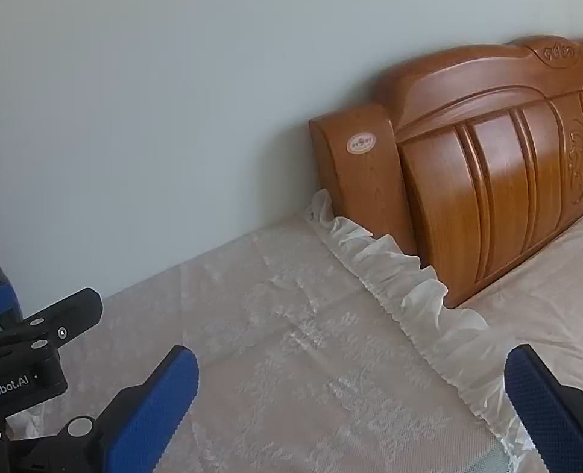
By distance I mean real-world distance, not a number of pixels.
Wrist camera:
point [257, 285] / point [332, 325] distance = 16.4 cm
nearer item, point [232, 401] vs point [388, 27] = Point [232, 401]
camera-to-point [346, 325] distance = 49.3 cm
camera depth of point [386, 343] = 44.9 cm
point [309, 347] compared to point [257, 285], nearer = Point [309, 347]
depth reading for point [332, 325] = 50.0 cm
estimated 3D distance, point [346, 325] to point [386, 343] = 6.5 cm
